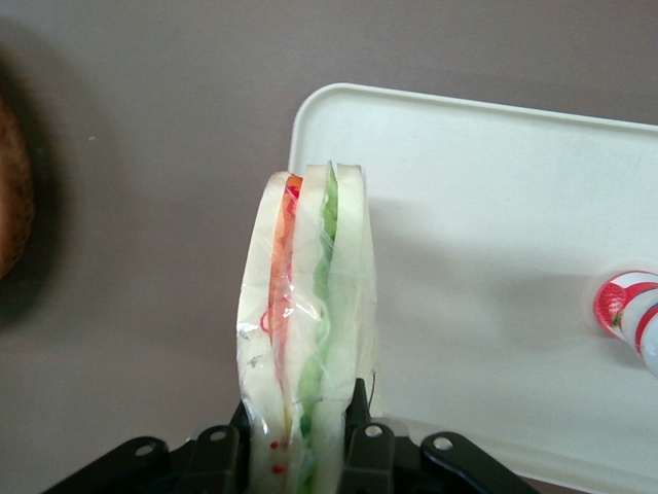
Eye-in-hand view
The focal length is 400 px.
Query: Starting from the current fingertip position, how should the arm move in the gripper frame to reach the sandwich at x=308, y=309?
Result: 0.2 in to the right, then 1.5 in up, then 0.9 in back.
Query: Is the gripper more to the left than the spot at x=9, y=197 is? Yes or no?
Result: No.
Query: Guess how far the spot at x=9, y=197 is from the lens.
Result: 11.3 in.
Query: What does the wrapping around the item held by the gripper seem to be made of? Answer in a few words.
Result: Clear plastic film
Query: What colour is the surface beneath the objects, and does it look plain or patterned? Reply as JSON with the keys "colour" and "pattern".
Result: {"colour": "grey", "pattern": "plain"}
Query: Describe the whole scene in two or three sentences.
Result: A black gripper holds a wrapped sandwich with red and green fillings, upright in front of the camera. Behind it, a pale rectangular tray lies on a plain grey surface, with a red and white item that has a strawberry picture at the right edge. Part of a round brown object shows at the left edge.
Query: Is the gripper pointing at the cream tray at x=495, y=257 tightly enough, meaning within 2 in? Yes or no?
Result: No.
